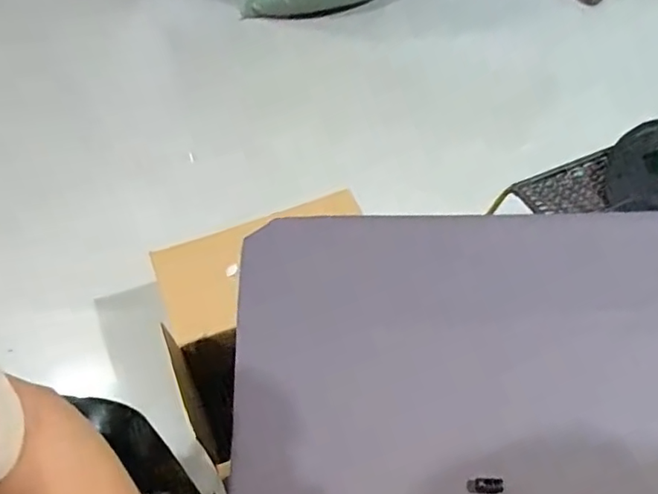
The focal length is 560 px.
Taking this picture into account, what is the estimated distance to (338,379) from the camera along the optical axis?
0.47 m

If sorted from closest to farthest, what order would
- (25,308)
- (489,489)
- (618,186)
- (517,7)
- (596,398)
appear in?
(489,489), (596,398), (618,186), (25,308), (517,7)

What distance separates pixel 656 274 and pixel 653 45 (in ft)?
5.84

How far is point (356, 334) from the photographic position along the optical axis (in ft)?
1.52

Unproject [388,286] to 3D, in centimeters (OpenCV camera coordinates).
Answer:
(4.9, 3.2, 45.5)

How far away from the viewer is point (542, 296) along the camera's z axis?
462 millimetres

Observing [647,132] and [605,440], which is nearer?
[605,440]

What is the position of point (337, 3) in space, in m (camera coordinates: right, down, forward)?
(0.030, -0.801, 1.885)

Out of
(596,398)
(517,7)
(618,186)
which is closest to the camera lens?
(596,398)

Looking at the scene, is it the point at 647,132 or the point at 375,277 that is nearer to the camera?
the point at 375,277

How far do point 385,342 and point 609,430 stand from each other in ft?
0.60

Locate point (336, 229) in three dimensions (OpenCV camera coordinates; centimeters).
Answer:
(0.7, -1.5, 50.8)

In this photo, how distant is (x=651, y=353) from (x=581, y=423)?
0.10 metres

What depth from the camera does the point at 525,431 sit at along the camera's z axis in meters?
0.41

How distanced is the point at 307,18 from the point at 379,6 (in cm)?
24.6

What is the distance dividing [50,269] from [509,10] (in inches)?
66.09

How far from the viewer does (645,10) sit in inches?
77.23

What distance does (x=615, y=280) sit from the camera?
1.600 ft

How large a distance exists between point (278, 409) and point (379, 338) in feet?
0.33

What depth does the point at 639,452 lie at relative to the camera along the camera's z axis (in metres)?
0.41

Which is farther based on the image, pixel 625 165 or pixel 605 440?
pixel 625 165

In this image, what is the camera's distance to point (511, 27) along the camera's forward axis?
197.7cm

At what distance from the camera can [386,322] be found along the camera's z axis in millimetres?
461
